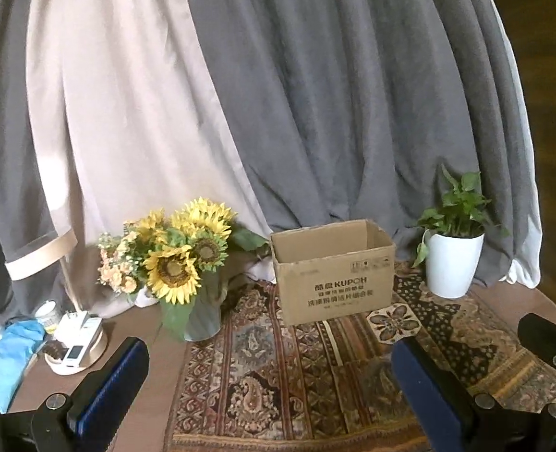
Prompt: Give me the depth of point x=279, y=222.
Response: approximately 0.743 metres

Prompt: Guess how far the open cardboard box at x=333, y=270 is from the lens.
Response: approximately 0.534 metres

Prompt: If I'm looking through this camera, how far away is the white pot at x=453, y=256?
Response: approximately 0.526 metres

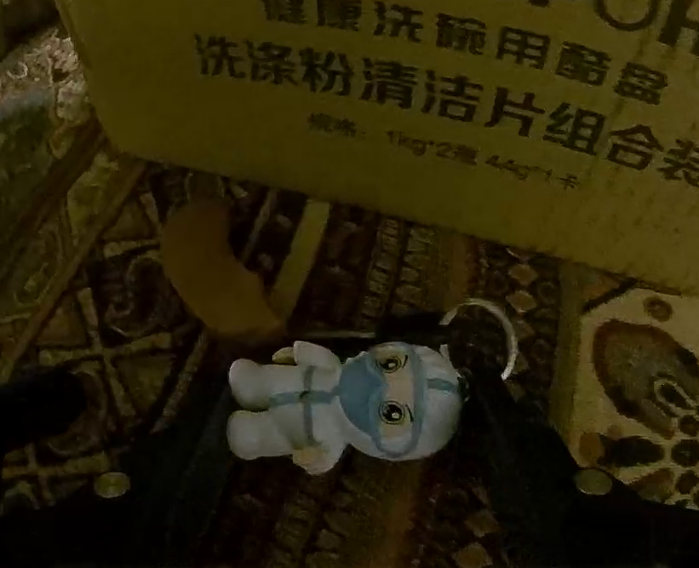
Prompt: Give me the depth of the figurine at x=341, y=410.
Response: approximately 0.104 metres

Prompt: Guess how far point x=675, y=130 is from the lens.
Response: approximately 0.098 metres

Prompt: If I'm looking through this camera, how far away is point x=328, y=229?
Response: approximately 0.160 metres

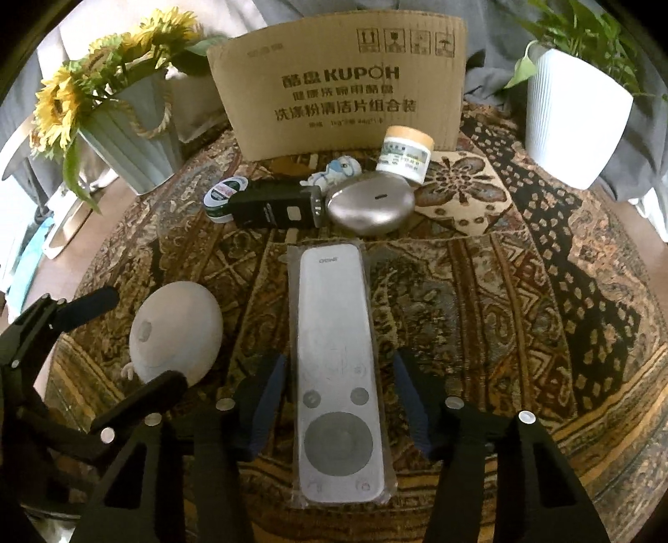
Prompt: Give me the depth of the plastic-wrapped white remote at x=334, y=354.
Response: approximately 0.123 metres

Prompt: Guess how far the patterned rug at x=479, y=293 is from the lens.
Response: approximately 0.138 metres

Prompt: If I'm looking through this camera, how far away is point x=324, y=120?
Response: approximately 0.212 metres

